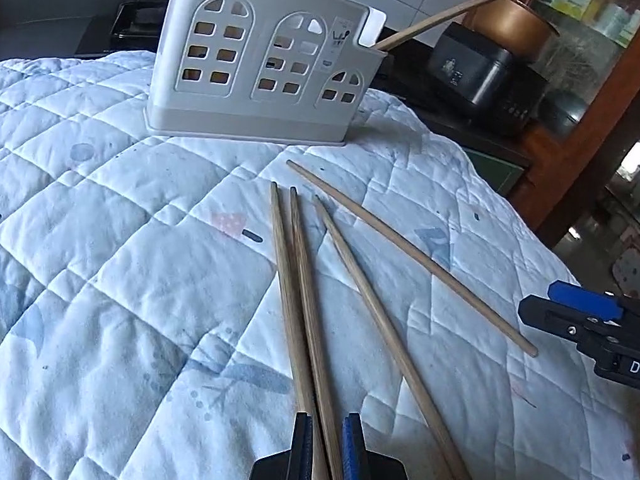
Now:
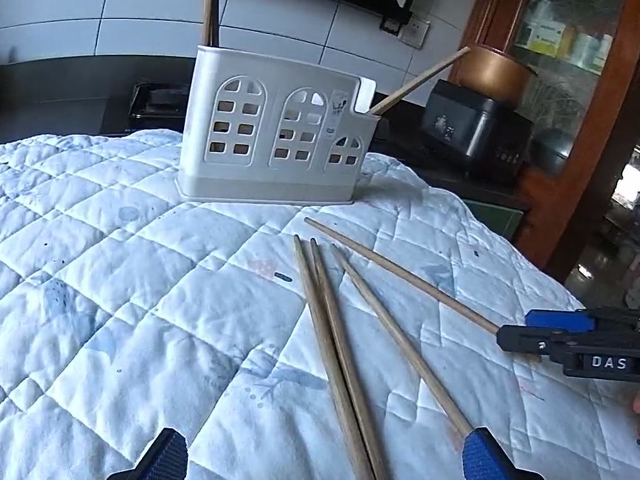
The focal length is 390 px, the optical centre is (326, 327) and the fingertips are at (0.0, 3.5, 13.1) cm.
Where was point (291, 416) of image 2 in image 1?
[243, 432]
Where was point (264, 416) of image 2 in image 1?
[211, 433]
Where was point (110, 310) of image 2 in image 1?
[43, 280]
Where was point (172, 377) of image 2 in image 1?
[105, 376]
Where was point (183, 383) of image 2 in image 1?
[118, 385]
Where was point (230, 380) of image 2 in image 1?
[175, 379]
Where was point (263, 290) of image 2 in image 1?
[225, 254]
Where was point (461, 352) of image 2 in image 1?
[451, 343]
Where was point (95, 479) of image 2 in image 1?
out of view
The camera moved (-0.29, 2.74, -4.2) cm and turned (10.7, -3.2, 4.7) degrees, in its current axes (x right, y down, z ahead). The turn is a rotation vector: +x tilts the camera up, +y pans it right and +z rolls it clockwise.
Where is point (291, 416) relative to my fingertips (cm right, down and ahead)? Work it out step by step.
In image 1: (243, 432)
Lens distortion: small
With the camera's turn undone = (243, 432) rotated by (-10.7, 3.2, -4.7) degrees = (273, 520)
Disparity in y = 520 - 416 = 104 px
Pixels from centre = 520 - 327 = 193 px
Depth = (focal length × move down - pixels from centre × move ahead) / disparity = (390 × 2.74 - 193 × (-4.2)) / 104 = (1068.6 - (-810.6)) / 104 = 1879.2 / 104 = 18.1 cm
Right of the camera = (x - centre x) × depth / focal length = (291 - 326) × 18.1 / 390 = -1.6 cm
Down from the camera = (y - centre y) × depth / focal length = (416 - 327) × 18.1 / 390 = 4.1 cm
From the fingertips = (right, down, depth) - fingertips = (-1.6, 4.1, 18.1) - (0.0, 3.5, 13.1) = (-1.6, 0.6, 5.0) cm
Between the fingers? no
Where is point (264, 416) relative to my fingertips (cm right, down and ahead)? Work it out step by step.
In image 1: (211, 433)
Lens distortion: small
With the camera's turn undone = (211, 433) rotated by (-10.7, 3.2, -4.7) degrees = (239, 523)
Disparity in y = 523 - 416 = 107 px
Pixels from centre = 523 - 327 = 196 px
Depth = (focal length × move down - pixels from centre × move ahead) / disparity = (390 × 2.74 - 196 × (-4.2)) / 107 = (1068.6 - (-823.2)) / 107 = 1891.8 / 107 = 17.7 cm
Right of the camera = (x - centre x) × depth / focal length = (264 - 326) × 17.7 / 390 = -2.8 cm
Down from the camera = (y - centre y) × depth / focal length = (416 - 327) × 17.7 / 390 = 4.0 cm
From the fingertips = (right, down, depth) - fingertips = (-2.8, 4.0, 17.7) - (0.0, 3.5, 13.1) = (-2.8, 0.5, 4.6) cm
Between the fingers? no
